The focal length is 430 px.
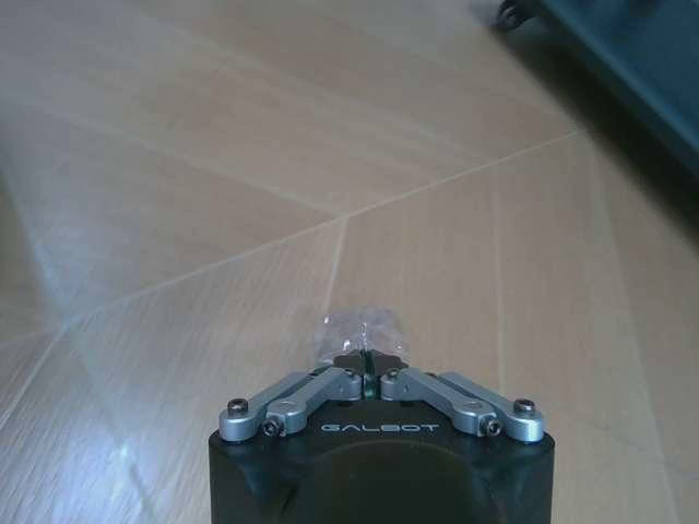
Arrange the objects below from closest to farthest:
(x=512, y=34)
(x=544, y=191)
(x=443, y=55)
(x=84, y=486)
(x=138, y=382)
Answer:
(x=84, y=486), (x=138, y=382), (x=544, y=191), (x=443, y=55), (x=512, y=34)

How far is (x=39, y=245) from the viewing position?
9.58 inches

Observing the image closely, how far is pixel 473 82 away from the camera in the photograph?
50.2 centimetres

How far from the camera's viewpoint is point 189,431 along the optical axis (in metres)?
0.220

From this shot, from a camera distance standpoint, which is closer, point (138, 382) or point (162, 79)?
point (138, 382)

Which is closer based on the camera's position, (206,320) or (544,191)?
(206,320)

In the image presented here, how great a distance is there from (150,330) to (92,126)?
0.524 ft

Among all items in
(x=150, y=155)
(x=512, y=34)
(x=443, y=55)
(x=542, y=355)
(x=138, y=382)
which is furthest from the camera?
(x=512, y=34)

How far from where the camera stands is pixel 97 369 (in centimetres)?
22.0

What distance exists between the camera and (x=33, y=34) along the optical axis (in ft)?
1.054

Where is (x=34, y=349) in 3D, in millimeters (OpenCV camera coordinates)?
(-158, 43, 215)

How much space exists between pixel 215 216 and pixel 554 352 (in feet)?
0.897

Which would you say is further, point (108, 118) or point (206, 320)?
point (108, 118)

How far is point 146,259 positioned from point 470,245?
248mm

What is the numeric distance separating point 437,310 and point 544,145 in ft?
0.937

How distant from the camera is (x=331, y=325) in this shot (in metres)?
0.275

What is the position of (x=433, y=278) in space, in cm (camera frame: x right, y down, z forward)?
(6.7, 1.0, 32.7)

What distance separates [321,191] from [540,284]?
7.93 inches

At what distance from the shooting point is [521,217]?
40.1 centimetres

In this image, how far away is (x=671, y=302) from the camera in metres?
0.412

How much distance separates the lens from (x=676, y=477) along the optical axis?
0.309 meters

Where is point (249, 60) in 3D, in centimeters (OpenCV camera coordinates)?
(-8.7, -18.7, 38.7)

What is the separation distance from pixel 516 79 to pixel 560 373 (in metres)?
0.393
